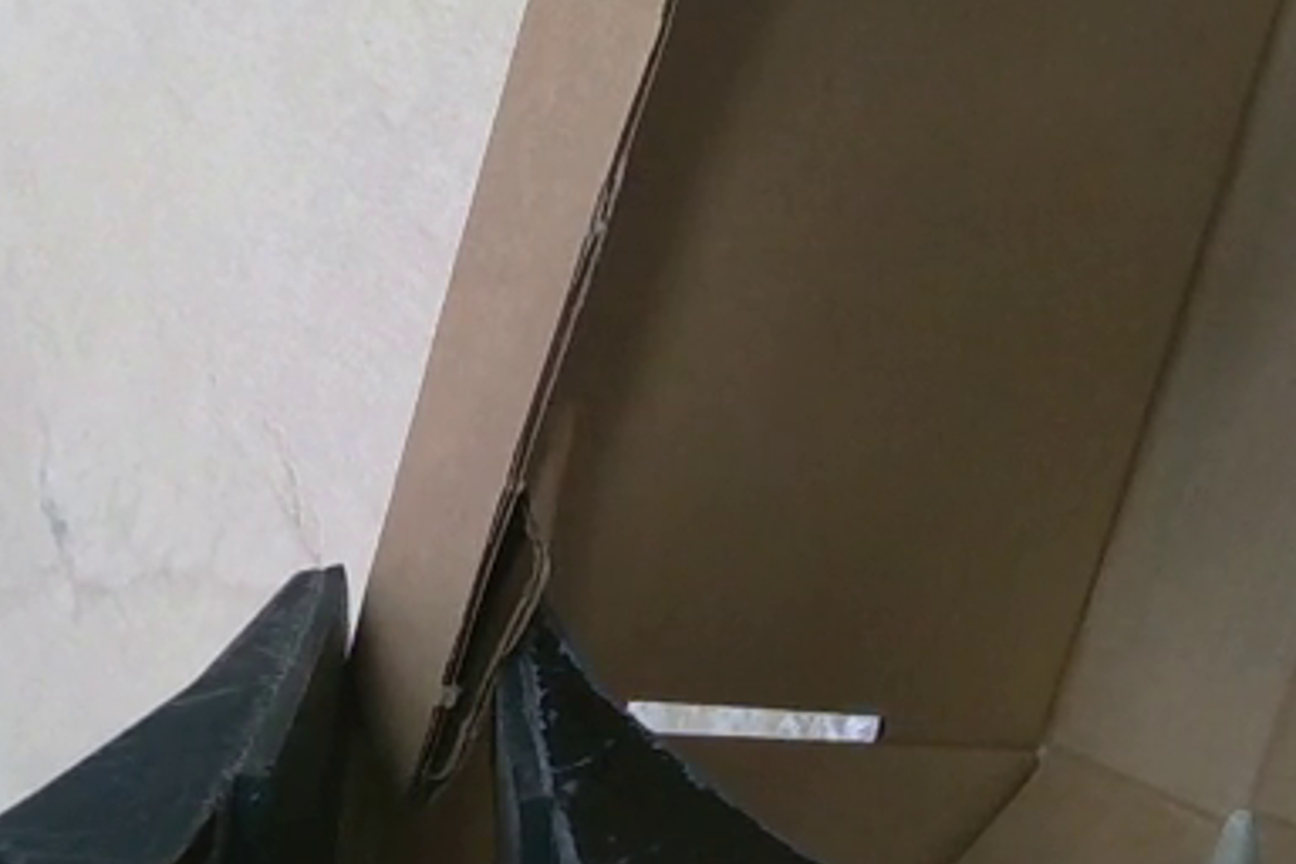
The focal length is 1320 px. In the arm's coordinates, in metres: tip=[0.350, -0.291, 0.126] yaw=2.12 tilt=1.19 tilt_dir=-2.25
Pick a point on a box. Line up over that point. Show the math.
Box: pixel (993, 335)
Going straight down, the gripper lands at: (839, 635)
Error right in the image ~ 0.044 m
Error up in the image ~ 0.039 m
Image right, in the arm's axes = (cos(yaw), sin(yaw)) = (cos(2.12), sin(2.12)) = (-0.522, 0.853)
Image up, in the arm's axes = (-sin(yaw), cos(yaw)) = (-0.853, -0.522)
Move = error right * image right + error up * image up = 0.044 * (-0.522, 0.853) + 0.039 * (-0.853, -0.522) = (-0.056, 0.017) m
Goal = tip + move = (0.350, -0.291) + (-0.056, 0.017) = (0.294, -0.274) m
Length of the move = sqrt((-0.056)**2 + 0.017**2) = 0.059 m
Lined up before the move (within 0.02 m)? 0.059 >= 0.02, so no
